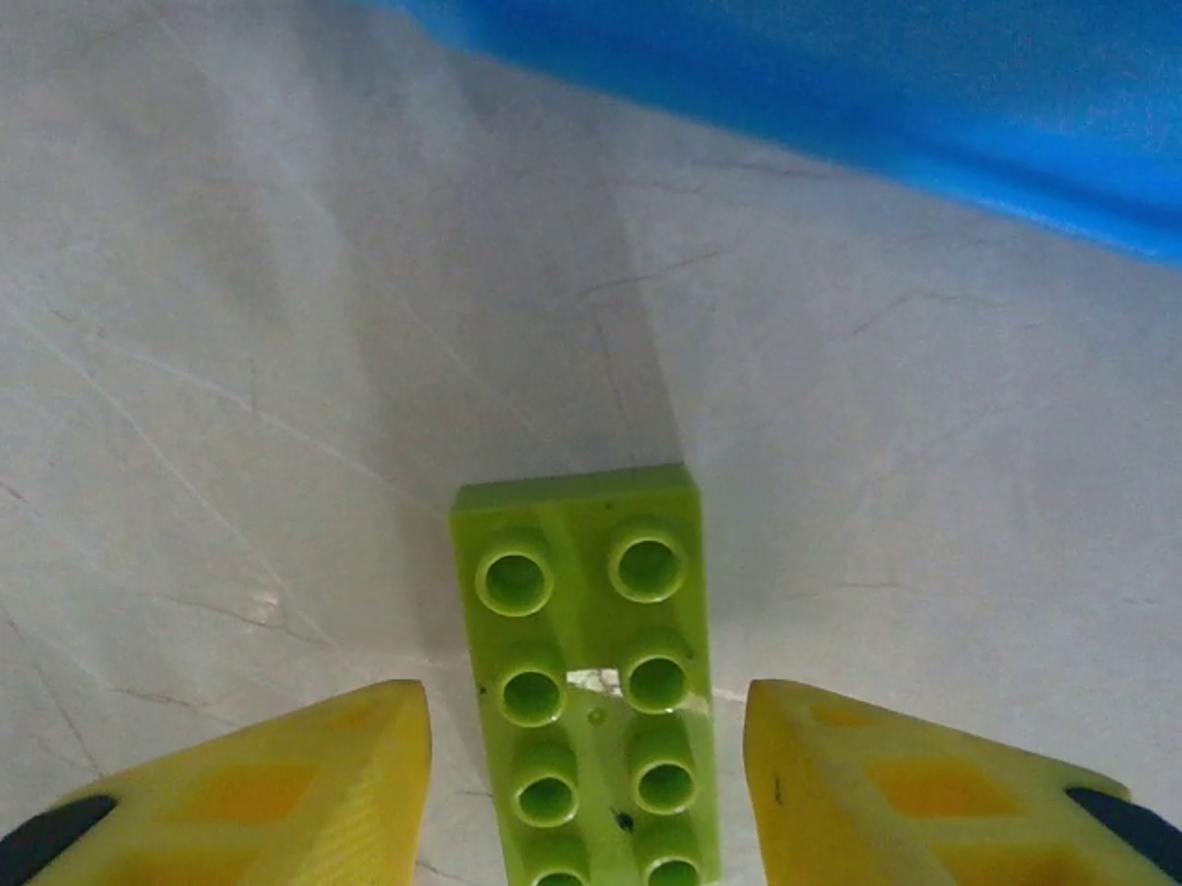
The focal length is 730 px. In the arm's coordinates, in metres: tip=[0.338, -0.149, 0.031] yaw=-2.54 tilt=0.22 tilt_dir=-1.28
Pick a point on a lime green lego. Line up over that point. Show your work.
Lime green lego: pixel (580, 567)
Spot straight below the gripper: (585, 706)
Offset right in the image: about -0.001 m
Offset up in the image: about 0.020 m
Image right, in the arm's axes = (cos(yaw), sin(yaw)) = (cos(-2.54), sin(-2.54)) = (-0.824, -0.566)
Image up, in the arm's axes = (-sin(yaw), cos(yaw)) = (0.566, -0.824)
Move = offset right * image right + offset up * image up = -0.001 * (-0.824, -0.566) + 0.020 * (0.566, -0.824) = (0.012, -0.016) m
Goal = tip + move = (0.338, -0.149) + (0.012, -0.016) = (0.350, -0.165) m
Distance to move = sqrt(0.012^2 + (-0.016)^2) = 0.02000 m
Lined up before moving (within 0.02 m)? 0.02000 >= 0.02, so no
